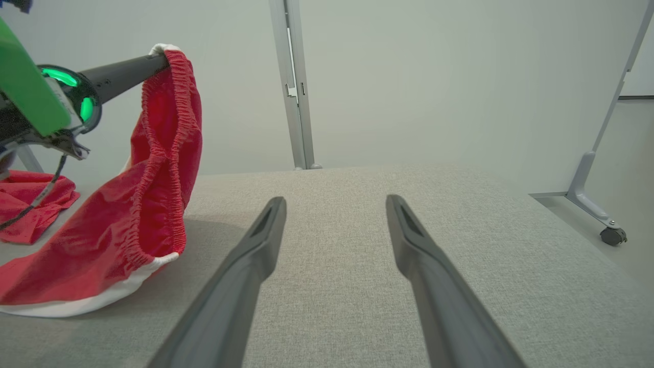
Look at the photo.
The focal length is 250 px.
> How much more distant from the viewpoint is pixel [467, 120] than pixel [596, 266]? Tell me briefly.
19.2 inches, approximately.
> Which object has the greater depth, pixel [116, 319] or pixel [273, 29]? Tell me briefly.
Pixel [273, 29], it's more distant.
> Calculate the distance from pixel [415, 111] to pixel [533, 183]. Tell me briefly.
Straight line: 19.4 inches.
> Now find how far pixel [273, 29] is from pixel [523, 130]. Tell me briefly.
About 30.5 inches, straight-line.
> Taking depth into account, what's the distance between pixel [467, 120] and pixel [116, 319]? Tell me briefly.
That's roughly 33.8 inches.
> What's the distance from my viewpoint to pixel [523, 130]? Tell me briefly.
I'd say 29.4 inches.
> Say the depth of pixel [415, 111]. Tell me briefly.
That's 28.9 inches.
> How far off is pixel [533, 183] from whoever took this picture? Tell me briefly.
Roughly 32.7 inches.
